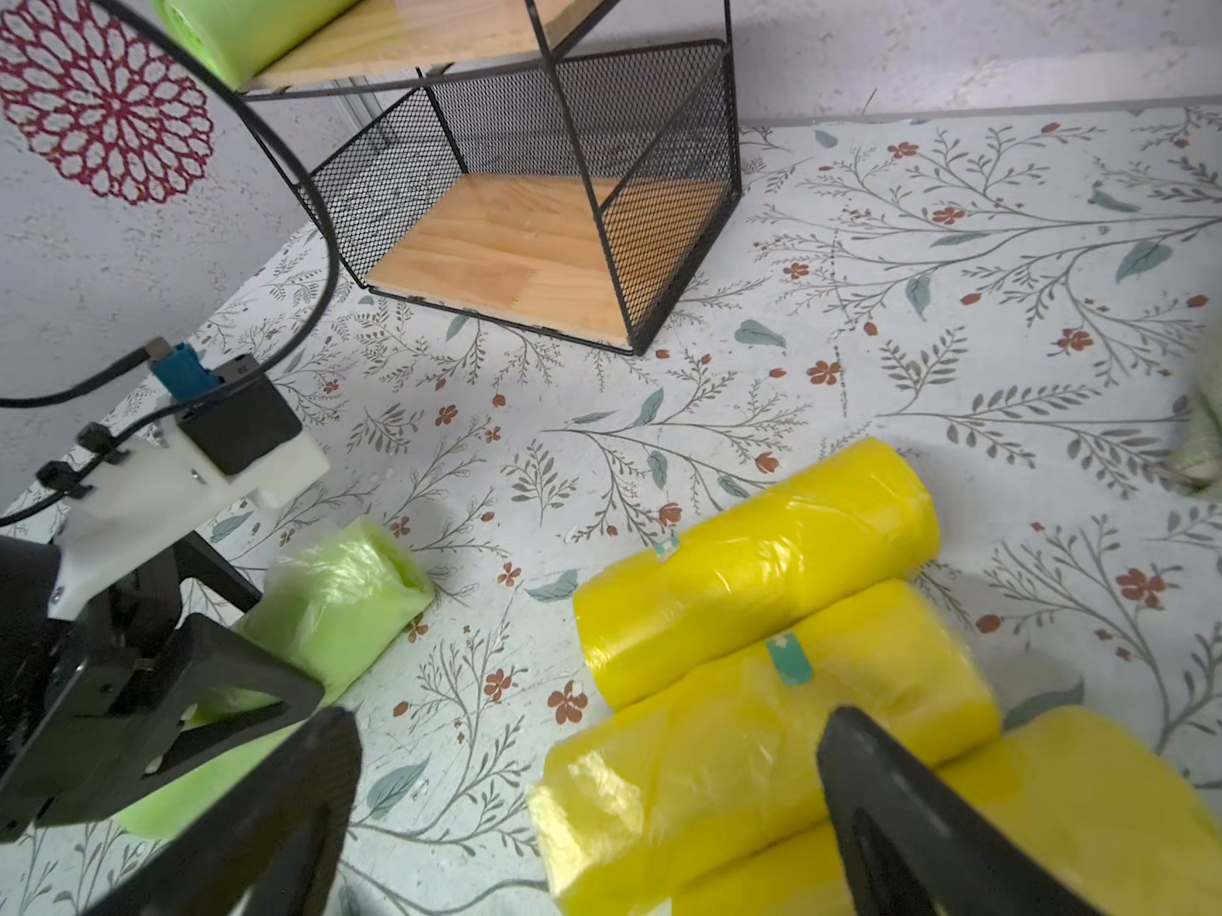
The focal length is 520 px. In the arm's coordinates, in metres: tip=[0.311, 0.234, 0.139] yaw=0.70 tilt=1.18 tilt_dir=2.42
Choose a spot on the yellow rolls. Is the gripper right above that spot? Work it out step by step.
Yellow rolls: pixel (759, 552)
Where the gripper would land: (674, 799)
Error right in the image ≈ 0.037 m
Error up in the image ≈ 0.071 m
Image right, in the arm's axes = (cos(yaw), sin(yaw)) = (cos(0.70), sin(0.70)) = (0.765, 0.644)
Image up, in the arm's axes = (-sin(yaw), cos(yaw)) = (-0.644, 0.765)
Move = error right × image right + error up × image up = 0.037 × (0.765, 0.644) + 0.071 × (-0.644, 0.765) = (-0.017, 0.078) m
Goal = tip + move = (0.311, 0.234) + (-0.017, 0.078) = (0.294, 0.312) m
Length of the move = √((-0.017)² + 0.078²) = 0.080 m
Lined up (within 0.02 m)? 0.080 ≥ 0.02, so no
